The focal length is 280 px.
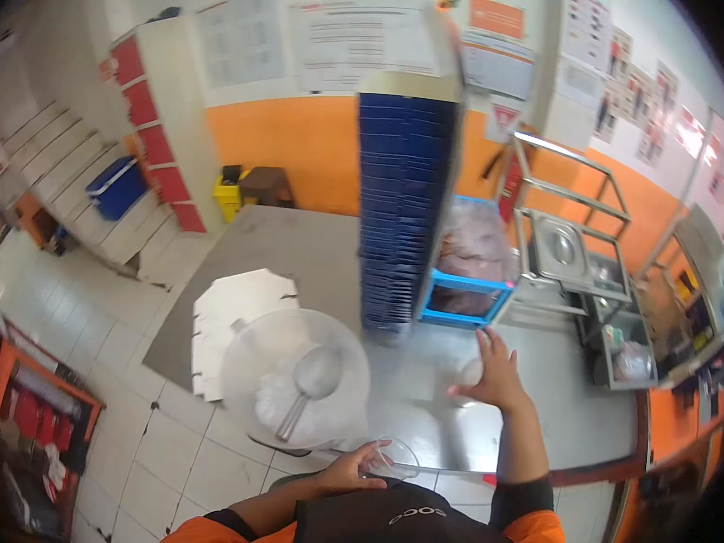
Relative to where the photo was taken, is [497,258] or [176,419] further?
[176,419]

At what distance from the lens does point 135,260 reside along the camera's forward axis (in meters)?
1.712

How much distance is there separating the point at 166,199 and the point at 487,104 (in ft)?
7.442

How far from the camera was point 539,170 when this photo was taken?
3.906ft

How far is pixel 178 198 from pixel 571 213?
271.1 cm

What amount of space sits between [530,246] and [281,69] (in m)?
1.546

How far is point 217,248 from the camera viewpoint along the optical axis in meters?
0.829

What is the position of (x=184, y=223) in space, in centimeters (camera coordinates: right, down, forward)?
(-137.2, -37.8, 181.7)

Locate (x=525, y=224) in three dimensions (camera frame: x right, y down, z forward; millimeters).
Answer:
(368, -102, 537)

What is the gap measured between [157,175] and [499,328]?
2.234 metres

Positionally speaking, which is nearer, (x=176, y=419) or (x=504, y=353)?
(x=504, y=353)

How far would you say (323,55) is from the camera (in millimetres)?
1227

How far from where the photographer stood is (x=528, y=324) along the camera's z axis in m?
0.653

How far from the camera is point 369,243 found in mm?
439

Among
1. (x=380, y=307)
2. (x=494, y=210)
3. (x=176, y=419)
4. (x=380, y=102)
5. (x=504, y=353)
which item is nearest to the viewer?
(x=380, y=102)

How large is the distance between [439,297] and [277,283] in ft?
1.397

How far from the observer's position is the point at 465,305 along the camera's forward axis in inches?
26.30

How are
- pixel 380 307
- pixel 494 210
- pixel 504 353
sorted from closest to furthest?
pixel 504 353 → pixel 380 307 → pixel 494 210

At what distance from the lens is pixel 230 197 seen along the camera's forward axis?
1.714 m

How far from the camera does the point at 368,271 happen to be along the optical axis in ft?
1.614

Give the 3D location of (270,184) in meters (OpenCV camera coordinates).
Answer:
(-0.623, -0.600, 1.776)

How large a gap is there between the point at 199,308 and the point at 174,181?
143.0 centimetres
